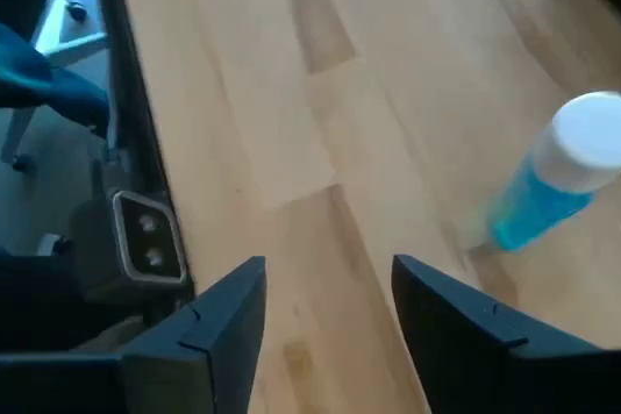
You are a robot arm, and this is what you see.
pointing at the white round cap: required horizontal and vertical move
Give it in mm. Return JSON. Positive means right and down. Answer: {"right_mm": 65, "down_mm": -38}
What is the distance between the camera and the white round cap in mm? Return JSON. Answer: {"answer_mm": 95}
